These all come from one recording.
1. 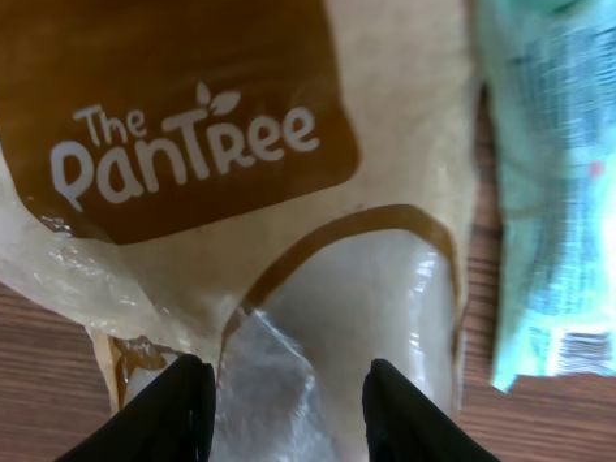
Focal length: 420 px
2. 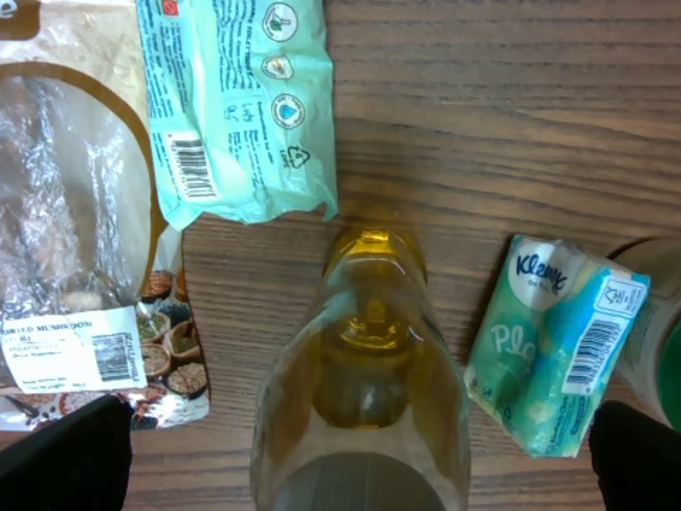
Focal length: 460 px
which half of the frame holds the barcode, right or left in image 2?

left

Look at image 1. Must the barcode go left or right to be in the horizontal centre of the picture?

left

